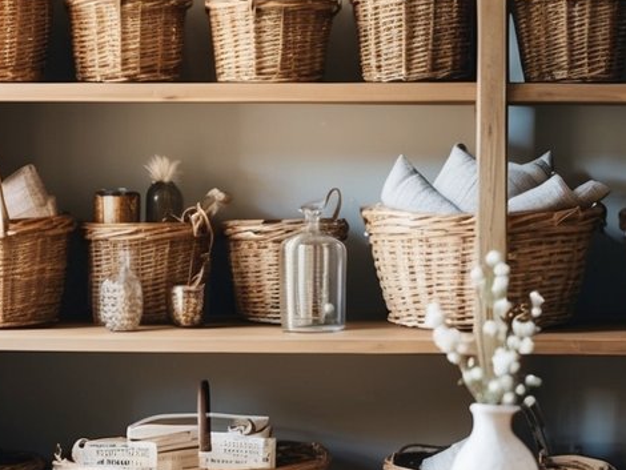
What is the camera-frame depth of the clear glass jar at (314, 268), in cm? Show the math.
Edges: (315, 206), (313, 332)
Real size across the view ≈ 30.0 cm
Size in pixels = √((315 − 313)² + (332 − 206)²) = 126 px
Focal length ≈ 1520 px
Distance from the camera = focal length × real size / size in pixels = 1520 × 30.0 / 126 = 361.9 cm
